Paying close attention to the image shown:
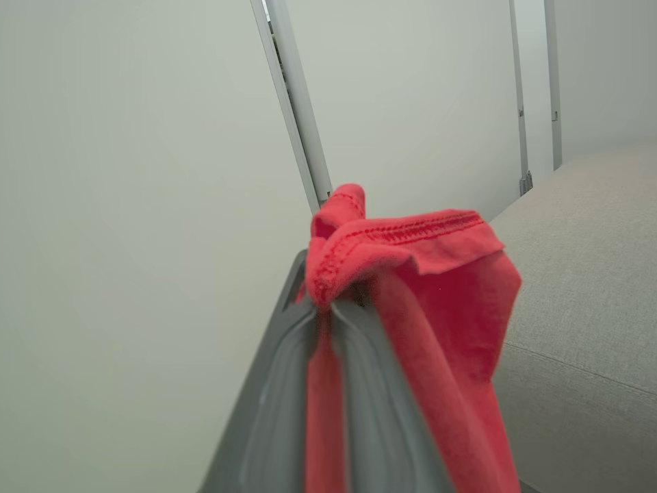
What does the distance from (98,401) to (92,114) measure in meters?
0.44

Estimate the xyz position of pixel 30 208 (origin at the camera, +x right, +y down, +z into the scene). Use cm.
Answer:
(-40.6, -5.2, 44.7)

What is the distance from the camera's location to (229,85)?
0.60 meters

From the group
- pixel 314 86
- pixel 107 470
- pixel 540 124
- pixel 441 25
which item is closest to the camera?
pixel 107 470

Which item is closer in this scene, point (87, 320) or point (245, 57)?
point (87, 320)

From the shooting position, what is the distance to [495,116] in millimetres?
1237

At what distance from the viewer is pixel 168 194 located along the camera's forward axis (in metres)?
0.56

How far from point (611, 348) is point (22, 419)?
2.550 ft

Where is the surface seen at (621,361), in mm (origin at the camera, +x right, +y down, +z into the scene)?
(321, 126, 355)

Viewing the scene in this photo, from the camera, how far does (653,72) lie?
934mm

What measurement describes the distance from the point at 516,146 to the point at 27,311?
5.305 ft

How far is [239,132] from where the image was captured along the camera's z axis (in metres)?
0.62

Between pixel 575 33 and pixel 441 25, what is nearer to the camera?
pixel 441 25

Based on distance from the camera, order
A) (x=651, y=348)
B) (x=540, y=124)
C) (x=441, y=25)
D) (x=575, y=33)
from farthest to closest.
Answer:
(x=540, y=124) → (x=575, y=33) → (x=441, y=25) → (x=651, y=348)

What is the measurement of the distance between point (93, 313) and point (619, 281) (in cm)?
75.7

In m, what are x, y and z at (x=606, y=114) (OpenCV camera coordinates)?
(0.955, -0.453, 1.095)

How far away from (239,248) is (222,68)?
1.076ft

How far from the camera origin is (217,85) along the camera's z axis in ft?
1.92

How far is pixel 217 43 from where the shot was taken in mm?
574

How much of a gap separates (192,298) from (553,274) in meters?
0.60

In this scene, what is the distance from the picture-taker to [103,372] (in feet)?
1.74

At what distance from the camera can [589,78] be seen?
1.09 metres

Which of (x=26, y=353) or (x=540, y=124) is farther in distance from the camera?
(x=540, y=124)
